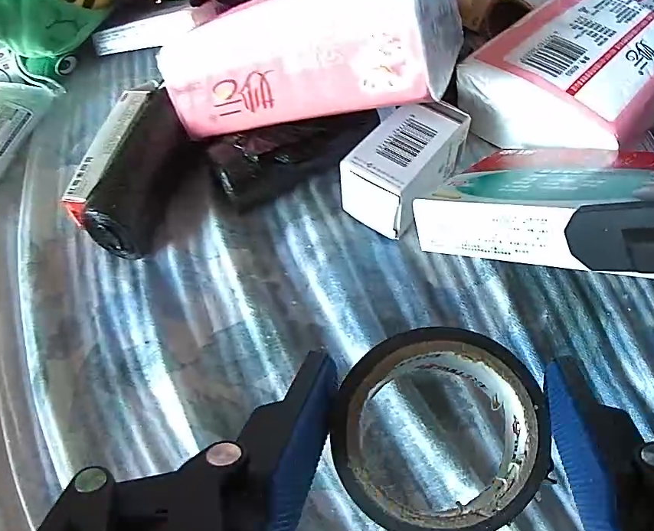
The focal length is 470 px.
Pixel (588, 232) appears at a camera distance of 111 millimetres.
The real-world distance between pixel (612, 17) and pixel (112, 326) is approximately 287 millimetres.
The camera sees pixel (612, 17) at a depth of 190 millimetres.
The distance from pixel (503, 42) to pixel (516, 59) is 16 millimetres.
